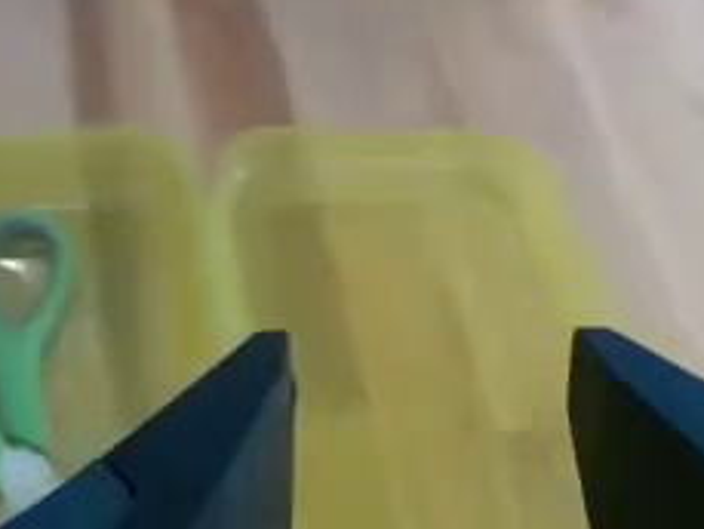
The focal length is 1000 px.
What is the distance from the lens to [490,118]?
0.434m

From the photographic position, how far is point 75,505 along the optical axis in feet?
0.223

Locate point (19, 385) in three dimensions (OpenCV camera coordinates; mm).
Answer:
(-108, 39, 328)

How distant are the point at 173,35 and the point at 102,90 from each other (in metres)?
0.042

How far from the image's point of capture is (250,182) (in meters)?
0.377

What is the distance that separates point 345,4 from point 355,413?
0.195m

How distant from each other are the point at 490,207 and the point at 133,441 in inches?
13.46

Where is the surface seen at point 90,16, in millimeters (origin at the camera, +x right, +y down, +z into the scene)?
(-111, -106, 419)

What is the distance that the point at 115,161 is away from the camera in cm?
36.0

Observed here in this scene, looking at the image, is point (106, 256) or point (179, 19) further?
point (179, 19)

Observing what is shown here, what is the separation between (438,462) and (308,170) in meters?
0.120

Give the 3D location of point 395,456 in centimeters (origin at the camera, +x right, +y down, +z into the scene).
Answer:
(1.5, 6.6, 35.2)

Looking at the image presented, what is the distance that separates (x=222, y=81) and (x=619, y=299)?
186 mm

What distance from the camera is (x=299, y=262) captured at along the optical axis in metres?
0.380

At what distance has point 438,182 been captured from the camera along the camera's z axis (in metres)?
0.409

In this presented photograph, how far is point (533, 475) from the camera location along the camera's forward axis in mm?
358

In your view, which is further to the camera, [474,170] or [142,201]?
[474,170]

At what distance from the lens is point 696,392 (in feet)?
0.290

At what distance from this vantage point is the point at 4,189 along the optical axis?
361 millimetres

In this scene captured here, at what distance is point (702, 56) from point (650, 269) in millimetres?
132

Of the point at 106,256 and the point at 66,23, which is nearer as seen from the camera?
the point at 106,256
